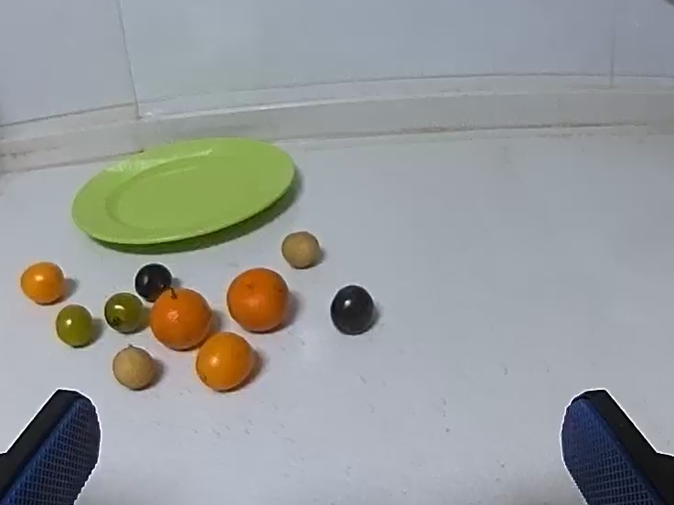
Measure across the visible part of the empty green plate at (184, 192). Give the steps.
Physical size ≈ 22.0 cm
Edges: (71, 219), (295, 165)
Size in the image = √((295 − 71)² + (219 − 165)²) = 230 px
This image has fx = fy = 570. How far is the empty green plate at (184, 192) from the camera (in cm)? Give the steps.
Depth = focal length × physical size / size in the image = 570 × 22.0 / 230 = 54.5 cm
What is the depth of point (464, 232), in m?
0.449
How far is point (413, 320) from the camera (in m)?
0.360
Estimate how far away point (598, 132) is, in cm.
62.8
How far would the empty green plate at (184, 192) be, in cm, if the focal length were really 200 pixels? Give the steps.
Depth = focal length × physical size / size in the image = 200 × 22.0 / 230 = 19.1 cm
